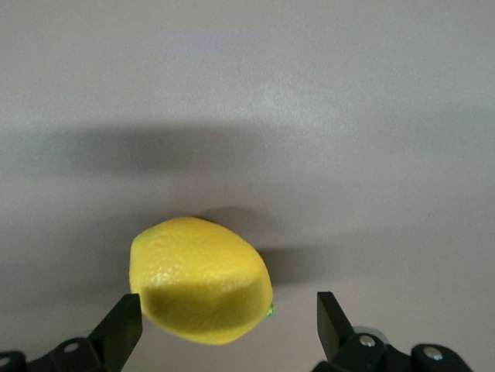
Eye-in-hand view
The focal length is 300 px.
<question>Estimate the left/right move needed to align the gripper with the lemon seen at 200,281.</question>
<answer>14 mm to the left</answer>
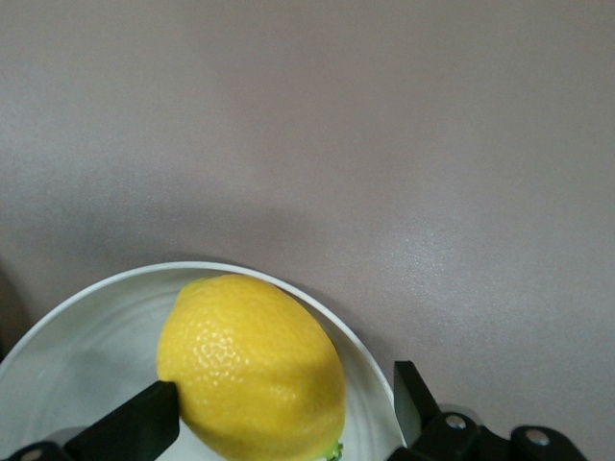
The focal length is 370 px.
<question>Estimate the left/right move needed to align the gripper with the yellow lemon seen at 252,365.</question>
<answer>10 mm to the left</answer>
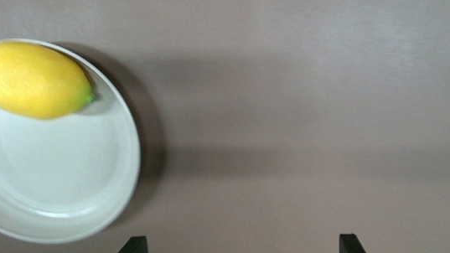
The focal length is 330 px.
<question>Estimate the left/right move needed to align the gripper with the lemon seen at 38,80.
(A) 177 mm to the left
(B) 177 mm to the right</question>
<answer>(A)</answer>
